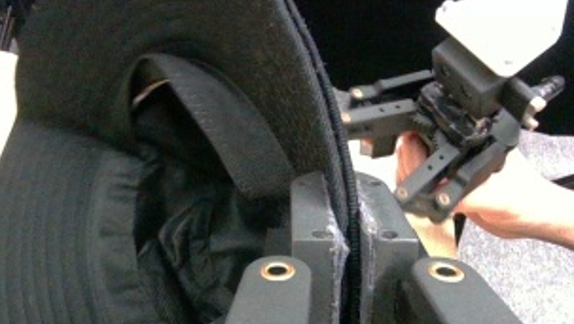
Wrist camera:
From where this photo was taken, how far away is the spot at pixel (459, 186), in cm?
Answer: 22.2 cm
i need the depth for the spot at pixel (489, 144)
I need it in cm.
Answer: 23.5 cm
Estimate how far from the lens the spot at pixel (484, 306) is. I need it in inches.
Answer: 2.4 in
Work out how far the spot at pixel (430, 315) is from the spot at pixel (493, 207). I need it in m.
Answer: 0.260 m
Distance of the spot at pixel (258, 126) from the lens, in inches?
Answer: 6.8 in
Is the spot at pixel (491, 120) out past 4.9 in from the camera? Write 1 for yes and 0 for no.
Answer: 1
